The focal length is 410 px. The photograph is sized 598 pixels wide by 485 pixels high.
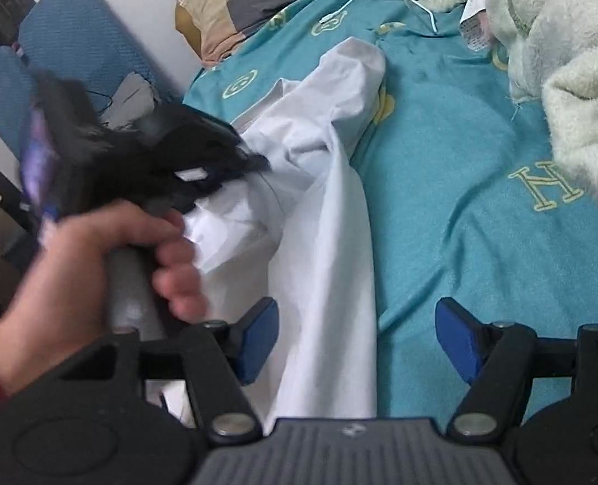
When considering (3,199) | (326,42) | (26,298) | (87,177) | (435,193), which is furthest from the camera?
(3,199)

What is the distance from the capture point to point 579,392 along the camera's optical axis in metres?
0.058

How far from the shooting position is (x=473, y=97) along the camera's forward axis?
1.121ft

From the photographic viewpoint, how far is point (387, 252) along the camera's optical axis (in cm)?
27.9

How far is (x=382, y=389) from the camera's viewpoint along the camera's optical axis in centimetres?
22.1

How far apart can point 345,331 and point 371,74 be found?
24.7 centimetres

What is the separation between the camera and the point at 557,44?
0.440ft

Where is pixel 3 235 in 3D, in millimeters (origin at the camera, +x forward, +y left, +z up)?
(1222, 1088, -2)

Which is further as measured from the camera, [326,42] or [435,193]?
[326,42]

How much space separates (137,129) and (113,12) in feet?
3.926

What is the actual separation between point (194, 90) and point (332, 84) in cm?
51.2

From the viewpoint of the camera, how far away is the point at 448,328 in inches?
4.63

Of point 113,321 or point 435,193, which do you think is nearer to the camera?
point 113,321

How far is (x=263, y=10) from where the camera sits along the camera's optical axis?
0.778 meters

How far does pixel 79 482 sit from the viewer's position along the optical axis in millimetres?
46

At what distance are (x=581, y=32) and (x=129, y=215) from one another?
22.7 cm

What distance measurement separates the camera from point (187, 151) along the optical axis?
0.258 m

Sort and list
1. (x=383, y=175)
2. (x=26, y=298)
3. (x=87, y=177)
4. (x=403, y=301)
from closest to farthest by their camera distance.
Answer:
(x=26, y=298), (x=87, y=177), (x=403, y=301), (x=383, y=175)

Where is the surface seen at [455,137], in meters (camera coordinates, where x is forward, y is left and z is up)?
(0.321, -0.130, 0.088)

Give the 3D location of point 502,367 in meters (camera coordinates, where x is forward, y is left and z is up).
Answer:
(0.071, -0.039, -0.025)

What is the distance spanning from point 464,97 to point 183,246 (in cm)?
28.4

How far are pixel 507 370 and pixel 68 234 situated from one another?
0.197m

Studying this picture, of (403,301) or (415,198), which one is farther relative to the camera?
(415,198)
